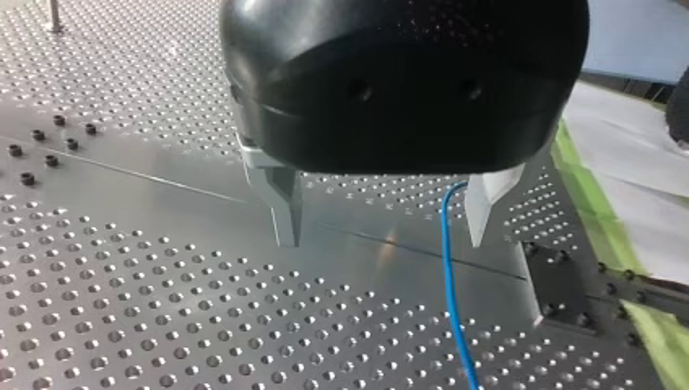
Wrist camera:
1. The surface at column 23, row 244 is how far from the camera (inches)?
13.3 in
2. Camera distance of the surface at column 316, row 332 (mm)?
337 mm
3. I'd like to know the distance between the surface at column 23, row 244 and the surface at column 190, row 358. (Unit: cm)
14.8 cm
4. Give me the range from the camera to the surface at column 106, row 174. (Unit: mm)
415 mm
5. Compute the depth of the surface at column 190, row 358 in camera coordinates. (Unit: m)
0.298 m
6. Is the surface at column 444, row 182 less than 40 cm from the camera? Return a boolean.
false
